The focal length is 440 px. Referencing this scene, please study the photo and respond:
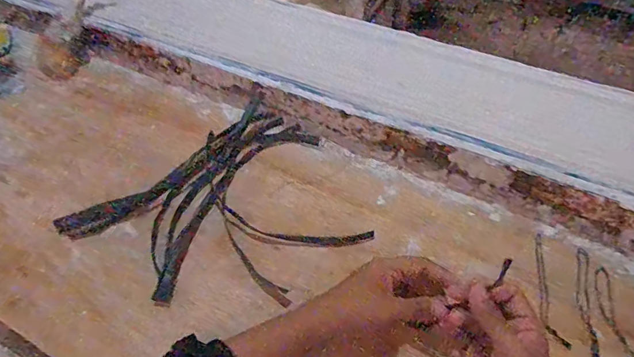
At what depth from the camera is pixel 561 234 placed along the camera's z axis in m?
0.495

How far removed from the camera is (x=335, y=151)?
0.569 meters

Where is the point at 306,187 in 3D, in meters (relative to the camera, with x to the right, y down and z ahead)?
(-0.012, 0.011, 0.539)

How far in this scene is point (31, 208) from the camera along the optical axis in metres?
0.517

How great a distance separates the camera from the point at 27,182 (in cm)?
53.2

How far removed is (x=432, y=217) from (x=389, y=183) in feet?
0.224

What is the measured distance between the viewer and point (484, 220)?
0.501 meters

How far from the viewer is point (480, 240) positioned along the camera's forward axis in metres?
0.483

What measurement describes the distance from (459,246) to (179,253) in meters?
0.305

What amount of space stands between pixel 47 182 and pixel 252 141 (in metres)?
0.256

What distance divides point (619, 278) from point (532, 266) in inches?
3.58

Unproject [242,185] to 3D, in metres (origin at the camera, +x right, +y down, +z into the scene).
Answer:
(-0.091, 0.008, 0.535)

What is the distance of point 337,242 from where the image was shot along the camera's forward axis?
489 millimetres

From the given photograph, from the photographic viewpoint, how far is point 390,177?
0.549 meters

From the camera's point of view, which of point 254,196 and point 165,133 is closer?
point 254,196

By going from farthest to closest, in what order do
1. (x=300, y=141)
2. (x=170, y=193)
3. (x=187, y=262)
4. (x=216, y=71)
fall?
(x=216, y=71) → (x=300, y=141) → (x=170, y=193) → (x=187, y=262)

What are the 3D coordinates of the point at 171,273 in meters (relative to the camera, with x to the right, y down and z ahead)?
(-0.151, 0.098, 0.452)

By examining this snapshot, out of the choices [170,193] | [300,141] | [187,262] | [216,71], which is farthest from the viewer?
[216,71]

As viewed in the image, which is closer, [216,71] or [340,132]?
[340,132]

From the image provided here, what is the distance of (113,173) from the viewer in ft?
1.859

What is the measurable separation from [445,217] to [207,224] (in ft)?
0.899

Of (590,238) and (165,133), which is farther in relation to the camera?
(165,133)

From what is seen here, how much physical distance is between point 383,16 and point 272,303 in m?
1.370
